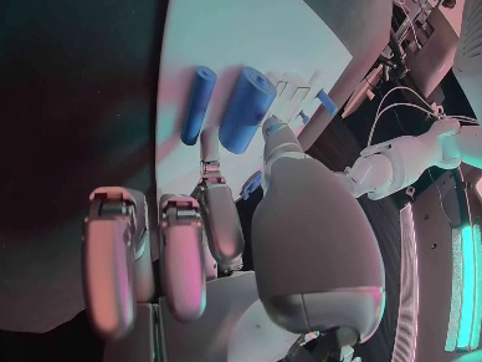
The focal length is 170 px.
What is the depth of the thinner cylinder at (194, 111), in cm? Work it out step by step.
True size ≈ 4.6 cm
Edges: (186, 143), (207, 69)
Size in pixels = √((207 - 186)² + (143 - 69)²) = 77 px
Distance from the camera = focal length · true size / size in pixels = 170 · 4.6 / 77 = 10.2 cm
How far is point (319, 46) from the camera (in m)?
0.174
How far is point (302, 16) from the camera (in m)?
0.120
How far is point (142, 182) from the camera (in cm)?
13.8
